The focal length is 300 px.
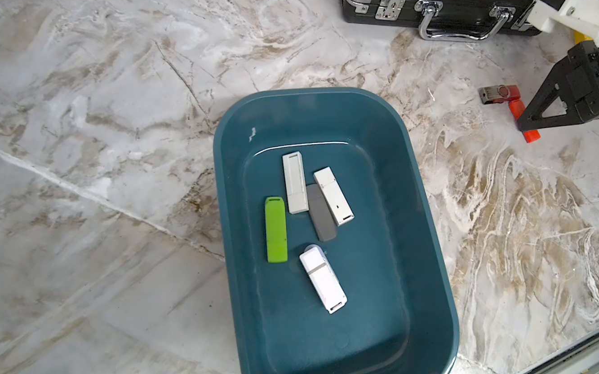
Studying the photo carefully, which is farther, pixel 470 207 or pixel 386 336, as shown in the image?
pixel 470 207

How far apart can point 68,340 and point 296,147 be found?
236 mm

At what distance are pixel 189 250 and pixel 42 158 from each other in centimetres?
14.0

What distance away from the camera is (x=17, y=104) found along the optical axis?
30.8 cm

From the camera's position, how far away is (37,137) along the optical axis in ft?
0.985

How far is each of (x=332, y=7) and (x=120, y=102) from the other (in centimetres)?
25.0

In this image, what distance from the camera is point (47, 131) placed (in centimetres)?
30.3

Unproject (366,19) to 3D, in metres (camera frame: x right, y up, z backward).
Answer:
(0.082, 0.185, -0.374)

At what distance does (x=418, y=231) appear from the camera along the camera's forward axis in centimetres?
25.0

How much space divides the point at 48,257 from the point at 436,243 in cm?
31.1

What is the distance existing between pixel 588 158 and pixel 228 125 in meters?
0.447

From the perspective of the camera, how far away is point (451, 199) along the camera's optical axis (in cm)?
31.5

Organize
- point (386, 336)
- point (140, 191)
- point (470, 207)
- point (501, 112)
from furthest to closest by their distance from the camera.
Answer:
point (501, 112), point (470, 207), point (140, 191), point (386, 336)

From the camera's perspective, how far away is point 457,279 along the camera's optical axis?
0.286 meters

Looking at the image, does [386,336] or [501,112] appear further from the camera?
[501,112]

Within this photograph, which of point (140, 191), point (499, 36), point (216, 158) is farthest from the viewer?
point (499, 36)

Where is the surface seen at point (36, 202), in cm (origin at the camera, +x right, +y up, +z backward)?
(-21.1, -1.5, -28.2)

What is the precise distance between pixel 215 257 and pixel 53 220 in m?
0.128

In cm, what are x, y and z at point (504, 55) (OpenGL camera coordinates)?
(28.0, 16.8, -39.3)

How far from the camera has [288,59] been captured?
0.353m

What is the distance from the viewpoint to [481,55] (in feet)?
1.272

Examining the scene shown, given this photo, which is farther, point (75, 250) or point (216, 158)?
point (75, 250)

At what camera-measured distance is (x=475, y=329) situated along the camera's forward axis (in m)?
0.271
